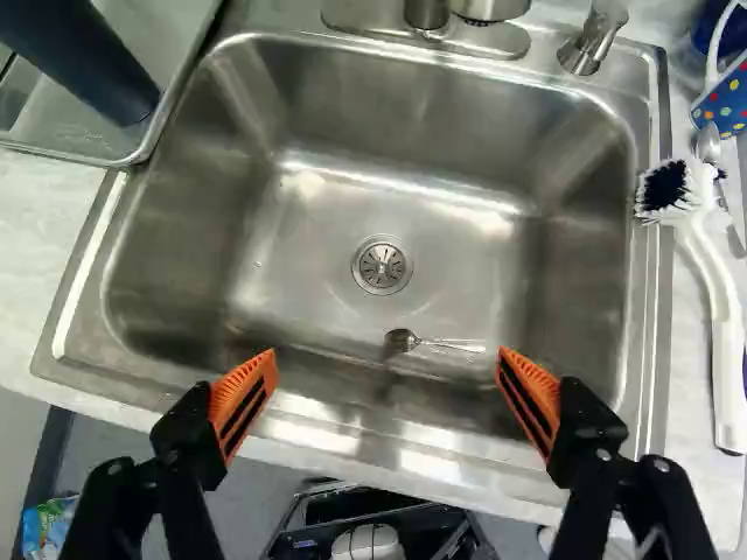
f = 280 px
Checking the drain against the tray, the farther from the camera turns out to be the drain.
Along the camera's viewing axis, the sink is 20.1 inches out.
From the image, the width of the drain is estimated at 4.1 inches.
